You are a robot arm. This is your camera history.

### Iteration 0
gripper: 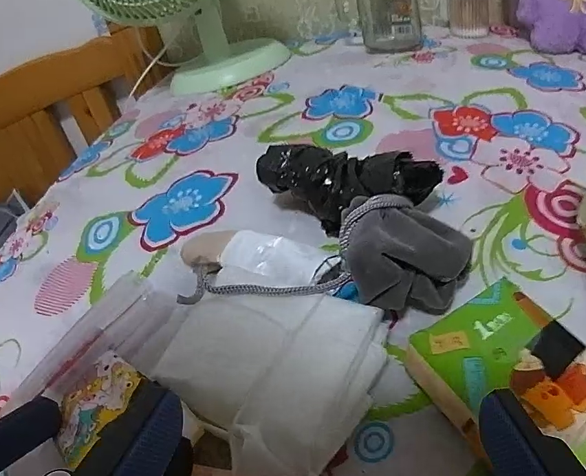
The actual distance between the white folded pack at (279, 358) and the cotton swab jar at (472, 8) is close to 52 cm.
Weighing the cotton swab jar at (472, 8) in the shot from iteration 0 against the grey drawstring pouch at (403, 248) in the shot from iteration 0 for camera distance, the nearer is the grey drawstring pouch.
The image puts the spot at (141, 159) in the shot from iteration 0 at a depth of 40 cm.

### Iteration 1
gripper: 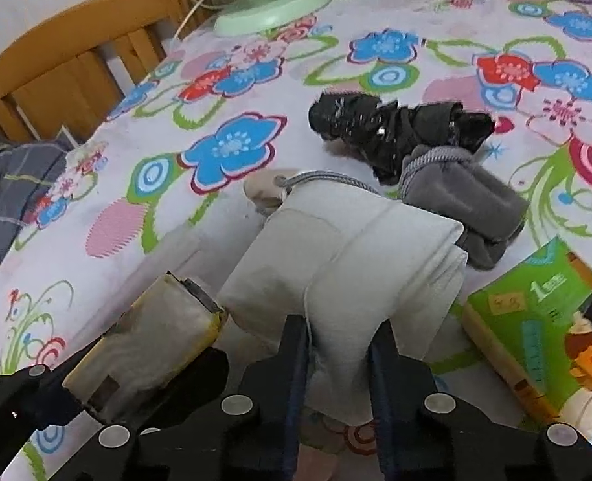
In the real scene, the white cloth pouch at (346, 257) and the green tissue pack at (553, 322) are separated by 8 cm, point to point.
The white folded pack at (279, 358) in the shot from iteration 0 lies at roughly 15 cm from the camera.
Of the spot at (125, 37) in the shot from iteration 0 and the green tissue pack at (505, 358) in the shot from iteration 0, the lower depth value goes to the green tissue pack at (505, 358) in the shot from iteration 0.
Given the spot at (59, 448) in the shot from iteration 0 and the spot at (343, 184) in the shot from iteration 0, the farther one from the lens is the spot at (343, 184) in the shot from iteration 0.
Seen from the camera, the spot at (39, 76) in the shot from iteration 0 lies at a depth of 68 cm.
